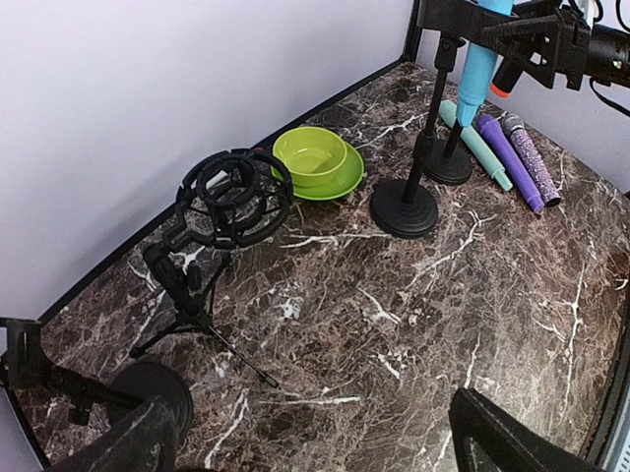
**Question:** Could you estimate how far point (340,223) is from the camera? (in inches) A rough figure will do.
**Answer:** 20 inches

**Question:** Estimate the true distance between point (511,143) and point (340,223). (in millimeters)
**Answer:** 434 millimeters

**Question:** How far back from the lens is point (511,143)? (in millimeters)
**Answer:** 604 millimeters

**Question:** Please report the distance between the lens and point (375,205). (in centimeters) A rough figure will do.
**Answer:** 50 centimeters

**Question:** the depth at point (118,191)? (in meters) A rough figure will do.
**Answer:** 0.43 meters

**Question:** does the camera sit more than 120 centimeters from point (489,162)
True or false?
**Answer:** False

